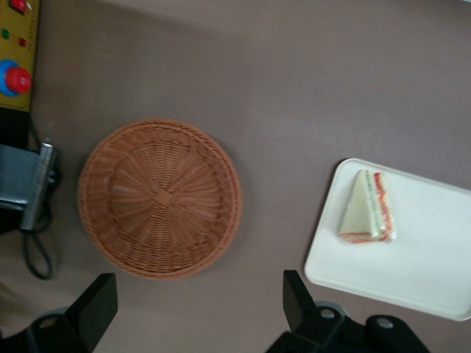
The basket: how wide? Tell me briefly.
Width-wise, the basket comes in at 29.2 cm.
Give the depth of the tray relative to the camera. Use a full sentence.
The image puts the tray at a depth of 58.6 cm.
